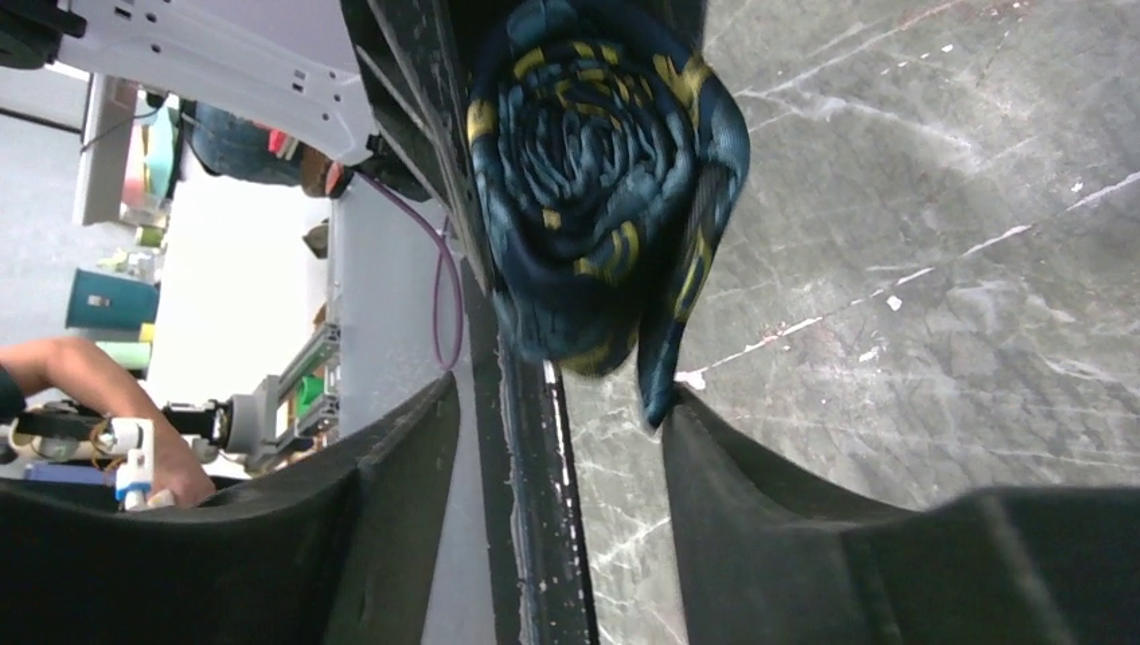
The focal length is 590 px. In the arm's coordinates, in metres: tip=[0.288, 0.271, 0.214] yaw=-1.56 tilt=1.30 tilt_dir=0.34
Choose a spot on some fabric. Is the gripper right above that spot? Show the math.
Fabric: at (606, 133)
Spot straight below the gripper: (893, 436)
Gap right in the image ≈ 0.024 m (as if seen from straight overhead; perspective puts the point's pixel left of the landing spot)
Gap up in the image ≈ 0.062 m
Image right, in the arm's axes = (cos(yaw), sin(yaw)) = (cos(-1.56), sin(-1.56)) = (0.011, -1.000)
Image up, in the arm's axes = (-sin(yaw), cos(yaw)) = (1.000, 0.011)
Move = gap right × image right + gap up × image up = 0.024 × (0.011, -1.000) + 0.062 × (1.000, 0.011) = (0.062, -0.023) m
New position = tip + move = (0.288, 0.271) + (0.062, -0.023) = (0.350, 0.248) m
Length of the move = √(0.062² + (-0.023)²) = 0.066 m
Lined up (within 0.02 m)? 0.066 ≥ 0.02, so no
